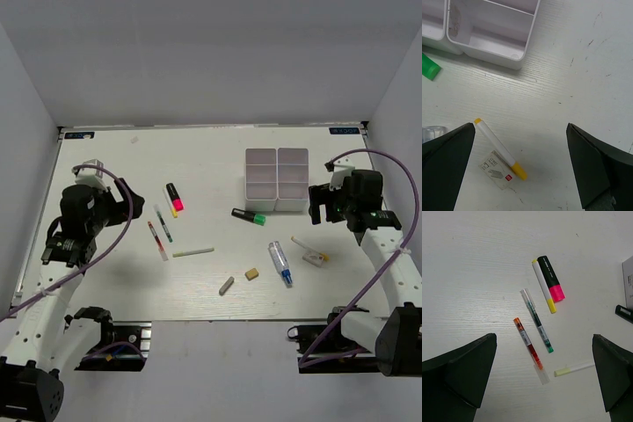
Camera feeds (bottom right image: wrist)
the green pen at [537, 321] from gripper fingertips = 0.202 m
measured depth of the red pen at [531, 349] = 0.335 m
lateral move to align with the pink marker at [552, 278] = 0.009 m to the right
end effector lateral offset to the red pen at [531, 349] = 0.031 m to the left
